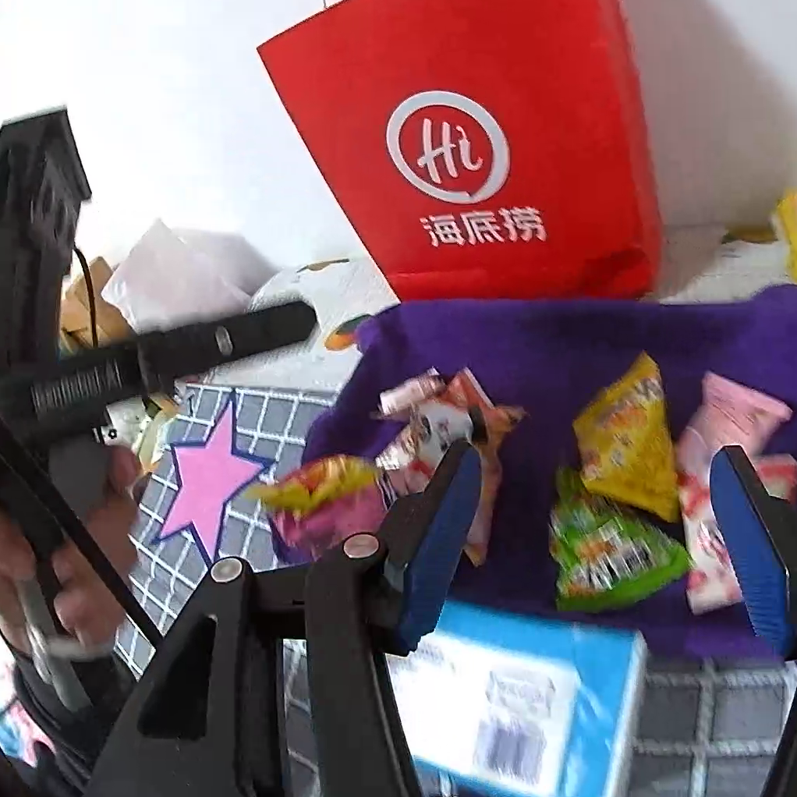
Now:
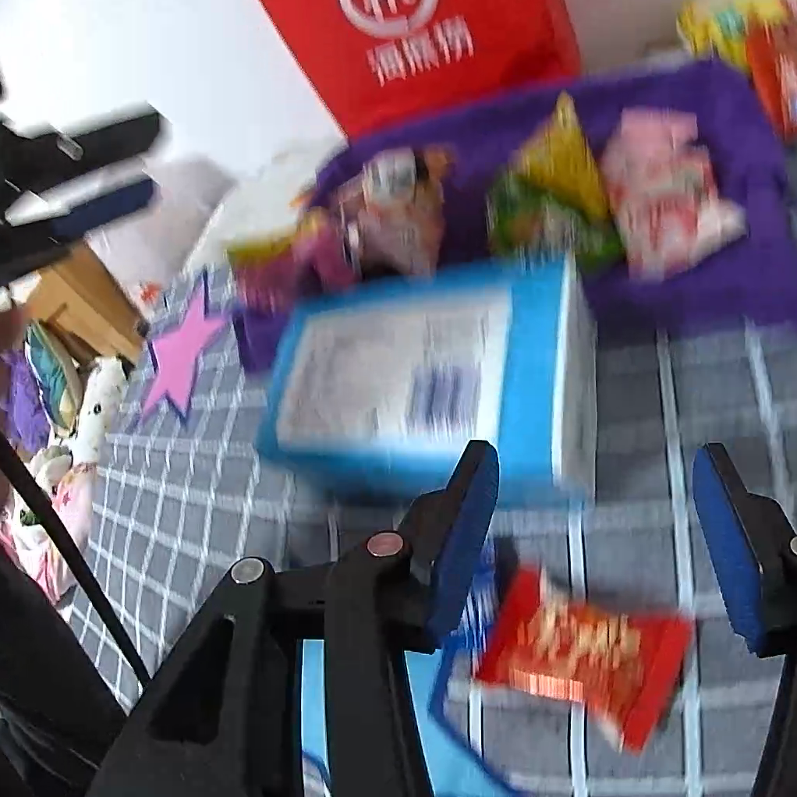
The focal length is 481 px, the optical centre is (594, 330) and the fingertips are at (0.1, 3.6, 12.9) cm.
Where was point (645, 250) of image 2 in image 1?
[710, 571]
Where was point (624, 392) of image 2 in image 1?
[665, 713]
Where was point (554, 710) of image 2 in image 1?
out of view
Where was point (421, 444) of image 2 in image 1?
[485, 779]
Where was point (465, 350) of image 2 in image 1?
[530, 720]
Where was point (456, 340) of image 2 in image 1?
[521, 707]
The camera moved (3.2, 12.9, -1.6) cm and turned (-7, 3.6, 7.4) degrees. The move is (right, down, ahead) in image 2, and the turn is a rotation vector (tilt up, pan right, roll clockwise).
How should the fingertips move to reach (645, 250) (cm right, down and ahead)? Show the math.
Same point in image 1: (710, 571)
Lens distortion: too large to triangulate
Depth ≈ 24.9 cm
Right of the camera = (x - centre x) * depth / focal length = (645 - 594) * 24.9 / 481 = 2.6 cm
Down from the camera = (y - centre y) * depth / focal length = (250 - 330) * 24.9 / 481 = -4.1 cm
Offset = (right, down, depth) - fingertips = (2.6, -4.1, 24.9) - (0.1, 3.6, 12.9) = (2.5, -7.7, 12.0) cm
If I closed now, would that point be between the fingertips? no
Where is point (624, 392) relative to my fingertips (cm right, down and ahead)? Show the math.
Same point in image 1: (665, 713)
Lens distortion: too large to triangulate
Depth ≈ 22.0 cm
Right of the camera = (x - centre x) * depth / focal length = (624 - 594) * 22.0 / 481 = 1.4 cm
Down from the camera = (y - centre y) * depth / focal length = (392 - 330) * 22.0 / 481 = 2.8 cm
Offset = (right, down, depth) - fingertips = (1.4, 2.8, 22.0) - (0.1, 3.6, 12.9) = (1.3, -0.8, 9.1) cm
If I closed now, would that point be between the fingertips? no
